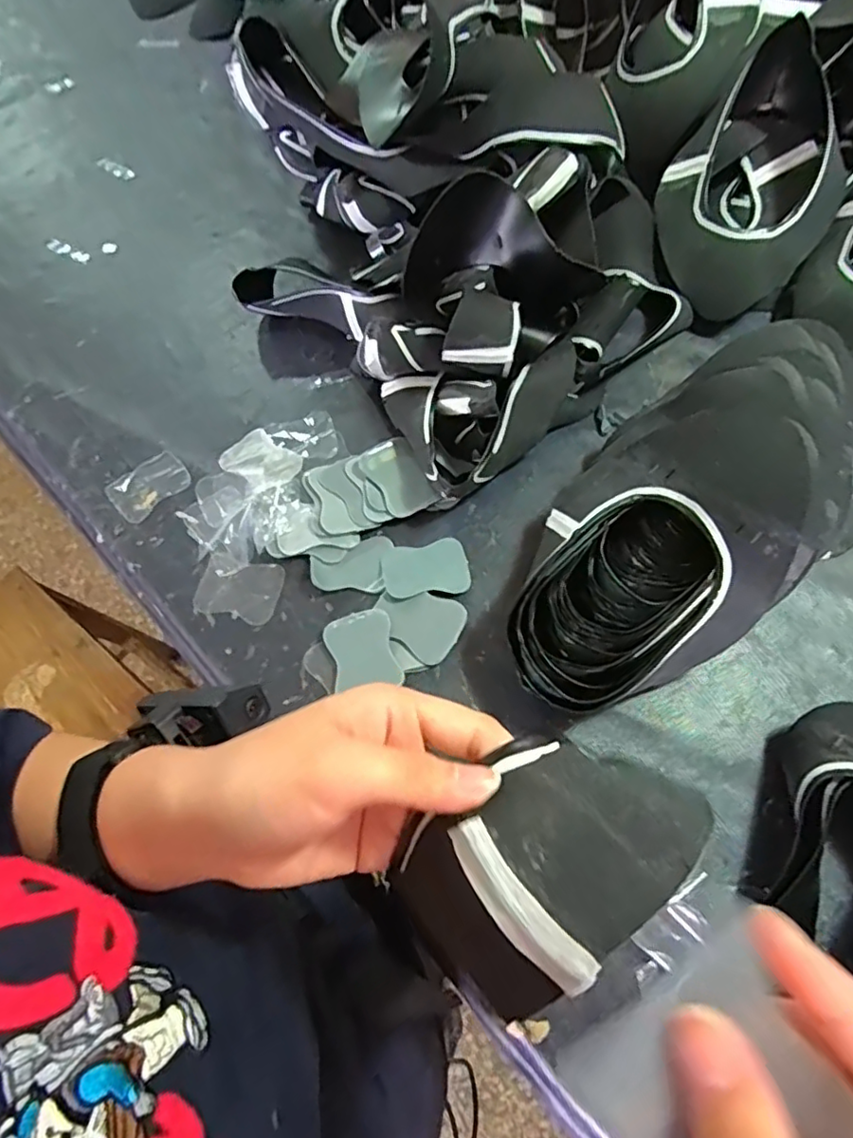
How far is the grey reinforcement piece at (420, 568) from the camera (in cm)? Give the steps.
Opposite edges: (381, 569), (469, 569)
Physical size ≈ 8.2 cm
Size in the image = 469 - 381 = 88 px
Focal length ≈ 580 px
Depth = focal length × physical size / size in the image = 580 × 8.2 / 88 = 54.0 cm
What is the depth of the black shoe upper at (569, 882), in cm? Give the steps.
Opposite edges: (644, 765), (450, 977)
Physical size ≈ 9.8 cm
Size in the image = √((644 - 450)² + (977 - 765)²) = 287 px
Depth = focal length × physical size / size in the image = 580 × 9.8 / 287 = 19.8 cm
